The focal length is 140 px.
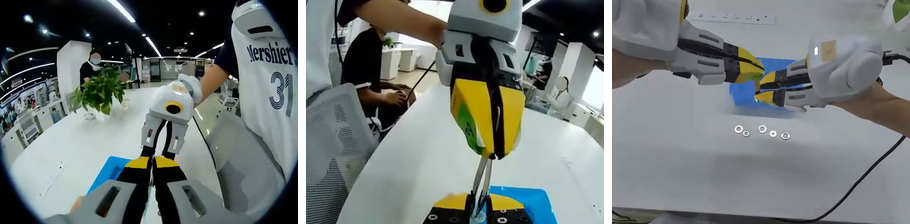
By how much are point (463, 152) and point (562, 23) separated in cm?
411.7

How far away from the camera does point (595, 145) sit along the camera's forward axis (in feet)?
1.872

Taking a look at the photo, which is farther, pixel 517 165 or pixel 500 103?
pixel 517 165

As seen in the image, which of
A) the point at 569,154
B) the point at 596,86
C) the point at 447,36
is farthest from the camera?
the point at 596,86

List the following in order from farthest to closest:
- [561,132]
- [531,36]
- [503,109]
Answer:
[531,36]
[561,132]
[503,109]

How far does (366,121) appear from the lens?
283 millimetres

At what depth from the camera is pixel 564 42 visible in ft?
10.220

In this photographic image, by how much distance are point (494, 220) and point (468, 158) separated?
273mm

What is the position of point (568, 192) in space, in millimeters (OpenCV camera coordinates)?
(300, 213, 243)

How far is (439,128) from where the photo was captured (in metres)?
0.421

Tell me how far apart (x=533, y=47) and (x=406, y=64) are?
3.379m

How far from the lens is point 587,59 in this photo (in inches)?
97.78

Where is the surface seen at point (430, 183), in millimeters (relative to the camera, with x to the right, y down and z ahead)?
(-51, 133, 245)

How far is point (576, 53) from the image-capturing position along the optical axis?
261.4 cm

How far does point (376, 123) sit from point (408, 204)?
0.524 m

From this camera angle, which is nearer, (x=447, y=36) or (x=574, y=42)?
(x=447, y=36)

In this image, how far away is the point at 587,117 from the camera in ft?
6.279

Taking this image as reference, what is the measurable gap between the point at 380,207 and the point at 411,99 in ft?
2.808

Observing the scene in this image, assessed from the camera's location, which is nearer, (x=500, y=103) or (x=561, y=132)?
(x=500, y=103)

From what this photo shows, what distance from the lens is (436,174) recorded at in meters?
0.270

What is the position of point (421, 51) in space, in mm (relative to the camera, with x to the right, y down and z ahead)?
(-1136, -1954, 4222)

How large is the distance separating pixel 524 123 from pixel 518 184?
387mm

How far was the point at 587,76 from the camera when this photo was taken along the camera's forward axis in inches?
106.19
